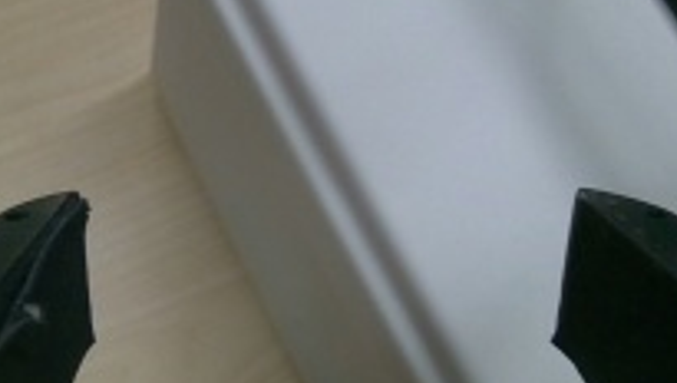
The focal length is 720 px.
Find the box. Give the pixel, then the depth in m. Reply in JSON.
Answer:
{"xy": [417, 110], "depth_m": 0.169}

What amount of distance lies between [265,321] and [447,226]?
143mm

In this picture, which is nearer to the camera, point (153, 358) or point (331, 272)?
point (331, 272)

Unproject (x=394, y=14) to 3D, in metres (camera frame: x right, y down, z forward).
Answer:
(0.013, -0.042, 0.174)

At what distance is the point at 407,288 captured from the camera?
0.161m

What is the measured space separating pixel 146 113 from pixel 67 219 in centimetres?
21.5

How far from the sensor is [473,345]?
15.9 centimetres

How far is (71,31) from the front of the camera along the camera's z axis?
295mm

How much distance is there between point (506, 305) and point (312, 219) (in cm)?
4.8

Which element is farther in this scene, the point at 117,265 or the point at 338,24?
the point at 117,265

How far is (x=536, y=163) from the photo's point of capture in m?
0.176

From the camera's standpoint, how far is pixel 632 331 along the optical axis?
3.53 inches

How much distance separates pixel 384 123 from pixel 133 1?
18.8 cm

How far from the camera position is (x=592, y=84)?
188mm

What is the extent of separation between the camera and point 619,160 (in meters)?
0.185

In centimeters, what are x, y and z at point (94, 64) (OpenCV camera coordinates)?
(-10.4, -5.4, 29.4)

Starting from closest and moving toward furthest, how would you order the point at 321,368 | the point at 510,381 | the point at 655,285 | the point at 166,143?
1. the point at 655,285
2. the point at 510,381
3. the point at 321,368
4. the point at 166,143

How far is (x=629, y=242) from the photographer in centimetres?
8.9
